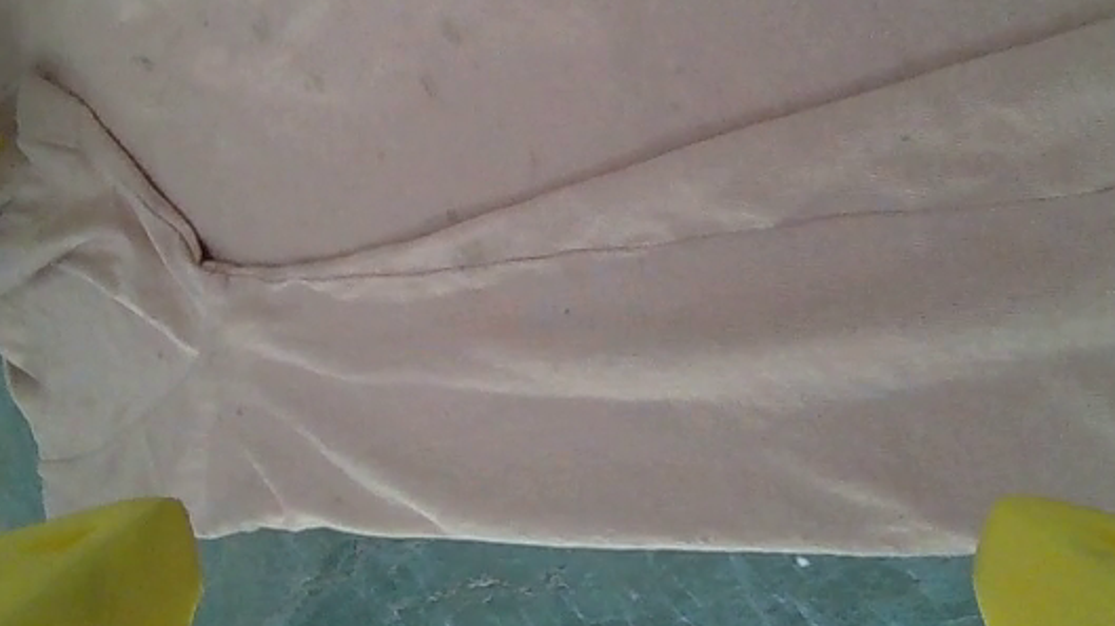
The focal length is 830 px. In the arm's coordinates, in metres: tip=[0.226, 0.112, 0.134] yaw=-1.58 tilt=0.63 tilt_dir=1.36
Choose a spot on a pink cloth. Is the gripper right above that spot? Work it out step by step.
Pink cloth: at (646, 167)
Spot straight below the gripper: (889, 241)
Gap right in the image ≈ -0.062 m
Gap up in the image ≈ 0.007 m
Image right, in the arm's axes = (cos(yaw), sin(yaw)) = (cos(-1.58), sin(-1.58)) = (-0.009, -1.000)
Image up, in the arm's axes = (-sin(yaw), cos(yaw)) = (1.000, -0.009)
Move = gap right × image right + gap up × image up = -0.062 × (-0.009, -1.000) + 0.007 × (1.000, -0.009) = (0.008, 0.062) m
Target = tip + move = (0.226, 0.112) + (0.008, 0.062) = (0.234, 0.174) m
Distance to move = √(0.008² + 0.062²) = 0.063 m
Lined up (within 0.02 m)? 0.063 ≥ 0.02, so no
